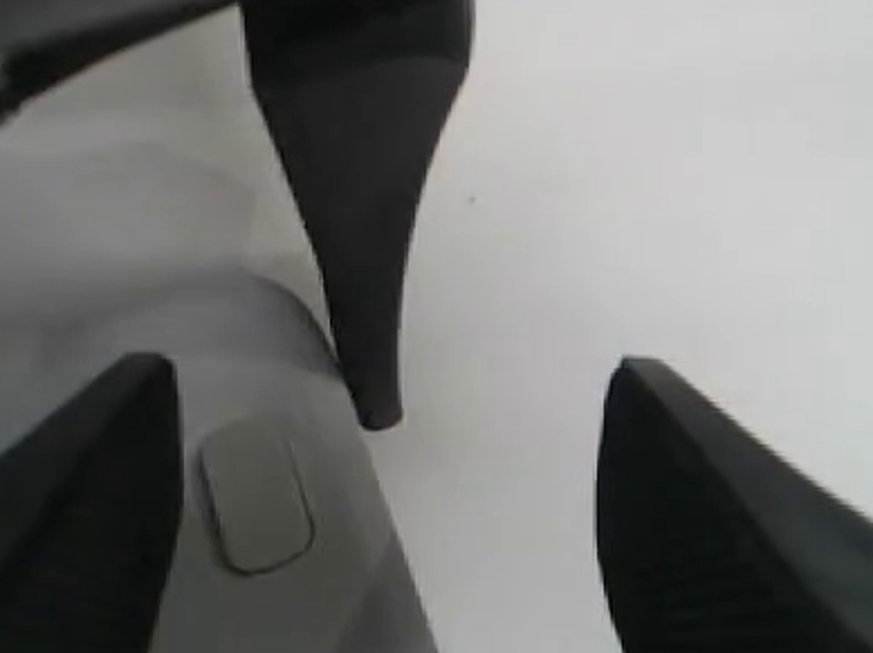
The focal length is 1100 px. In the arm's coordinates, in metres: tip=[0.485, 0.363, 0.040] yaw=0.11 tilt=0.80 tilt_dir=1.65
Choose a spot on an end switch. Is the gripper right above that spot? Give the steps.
End switch: pixel (256, 501)
Where the gripper would land: (376, 529)
Offset right in the picture ≈ -0.016 m
Offset up in the picture ≈ 0.003 m
Picture right, in the arm's axes = (cos(yaw), sin(yaw)) = (cos(0.11), sin(0.11)) = (0.994, 0.110)
Picture up, in the arm's axes = (-sin(yaw), cos(yaw)) = (-0.110, 0.994)
Move = offset right × picture right + offset up × picture up = -0.016 × (0.994, 0.110) + 0.003 × (-0.110, 0.994) = (-0.016, 0.001) m
Goal = tip + move = (0.485, 0.363) + (-0.016, 0.001) = (0.469, 0.364) m
Length of the move = √((-0.016)² + 0.001²) = 0.016 m
Lined up (within 0.02 m)? 0.016 < 0.02, so yes
